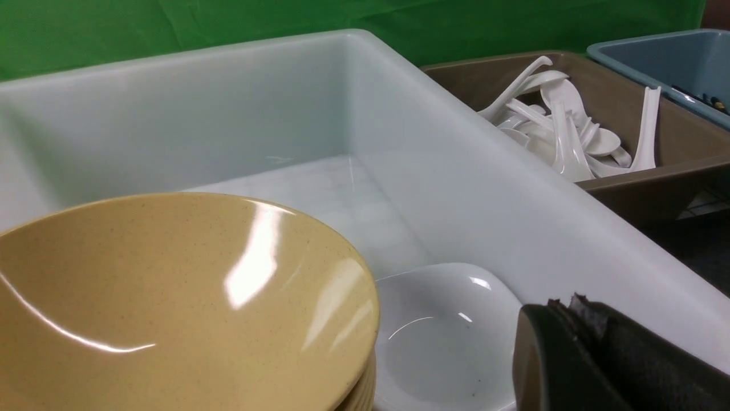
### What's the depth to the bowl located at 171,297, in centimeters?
34.9 centimeters.

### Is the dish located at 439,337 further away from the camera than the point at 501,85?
No.

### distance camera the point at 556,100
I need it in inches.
27.8 inches.

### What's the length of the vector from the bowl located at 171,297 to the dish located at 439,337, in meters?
0.187 meters.

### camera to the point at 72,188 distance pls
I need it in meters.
0.586 meters.

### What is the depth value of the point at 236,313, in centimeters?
34.7 centimeters.

